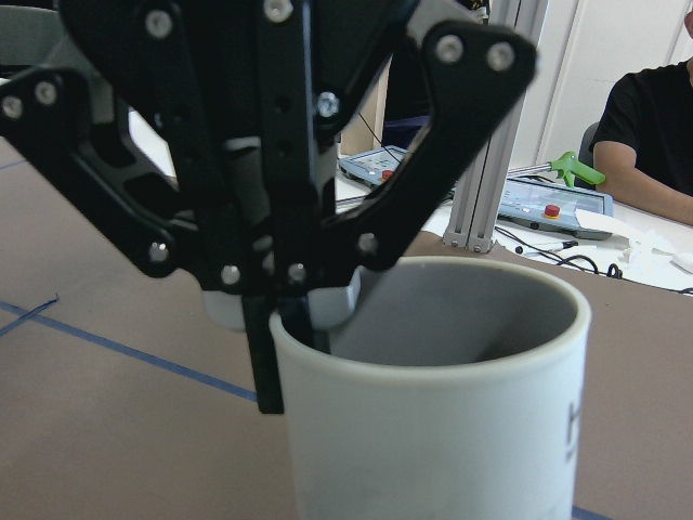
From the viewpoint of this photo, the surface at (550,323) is 6.0 inches away.
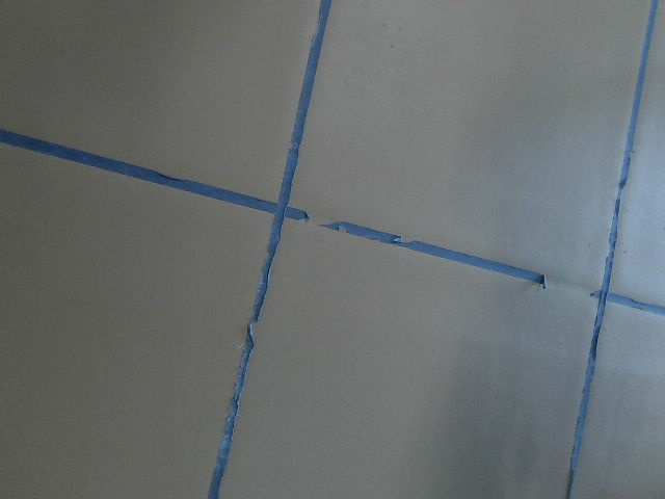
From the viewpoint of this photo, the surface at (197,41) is 16.5 inches away.
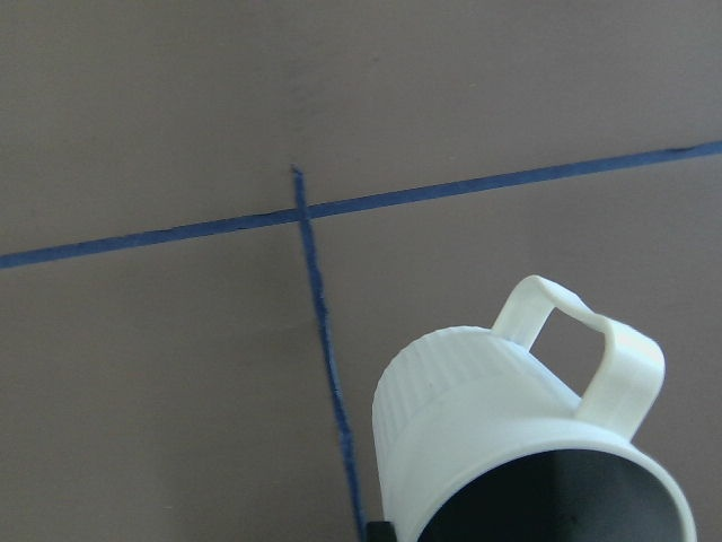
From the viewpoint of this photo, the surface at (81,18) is 15.9 inches away.
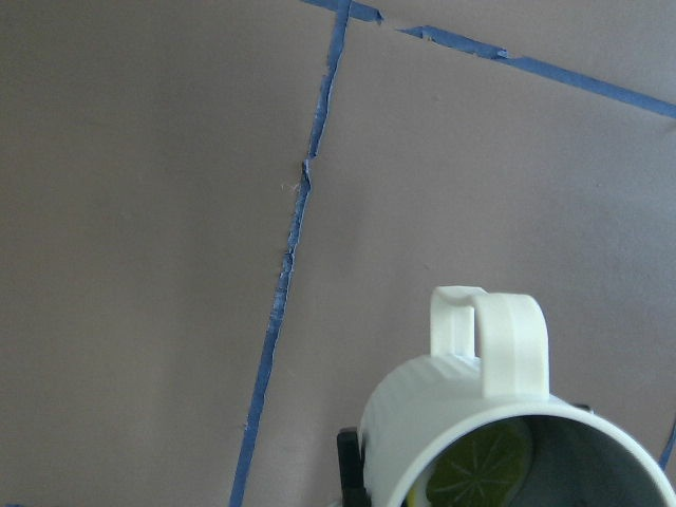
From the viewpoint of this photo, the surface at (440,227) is 14.8 inches away.
